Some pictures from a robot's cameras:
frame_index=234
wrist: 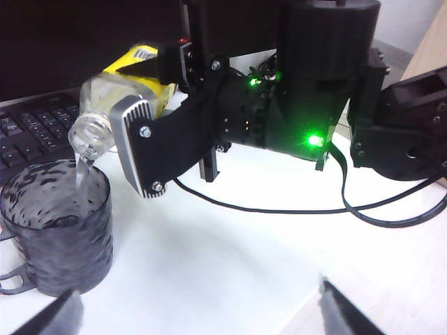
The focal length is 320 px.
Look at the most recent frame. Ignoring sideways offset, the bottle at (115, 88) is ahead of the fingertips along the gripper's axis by 17.9 centimeters.
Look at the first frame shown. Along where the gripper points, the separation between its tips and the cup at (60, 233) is 11.0 centimeters.
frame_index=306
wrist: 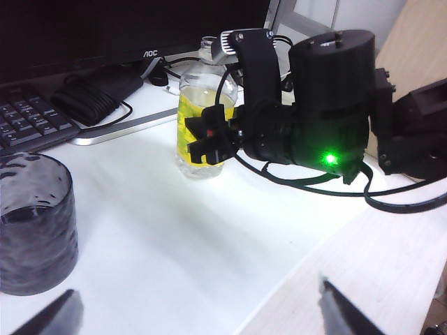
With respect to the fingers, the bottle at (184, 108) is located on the left.
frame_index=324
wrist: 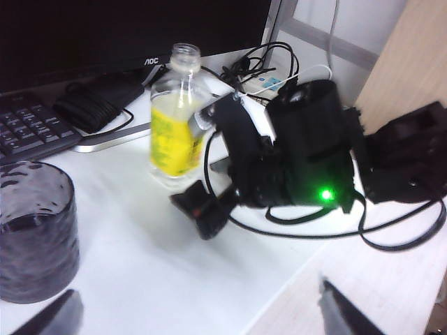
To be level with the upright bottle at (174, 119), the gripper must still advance 26.0 centimeters.
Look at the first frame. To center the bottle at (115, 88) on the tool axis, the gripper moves 8.0 centimeters to the left and 1.4 centimeters up.
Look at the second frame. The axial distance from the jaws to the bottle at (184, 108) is 27.0 centimeters.
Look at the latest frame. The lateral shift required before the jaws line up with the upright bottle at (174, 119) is 5.3 centimeters to the left.
